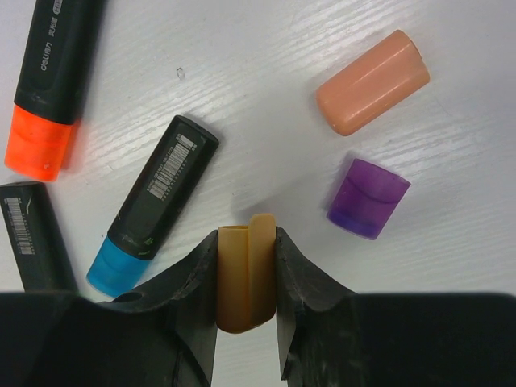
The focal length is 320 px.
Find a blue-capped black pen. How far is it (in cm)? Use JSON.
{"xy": [153, 205], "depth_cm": 15.4}
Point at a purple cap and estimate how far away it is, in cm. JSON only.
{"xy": [368, 197], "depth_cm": 14.1}
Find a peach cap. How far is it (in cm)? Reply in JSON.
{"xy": [372, 81], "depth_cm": 12.4}
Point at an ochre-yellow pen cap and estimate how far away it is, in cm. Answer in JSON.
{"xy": [246, 278], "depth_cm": 12.4}
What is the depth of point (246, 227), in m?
0.140
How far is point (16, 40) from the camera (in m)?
0.150
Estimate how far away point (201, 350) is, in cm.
8.8
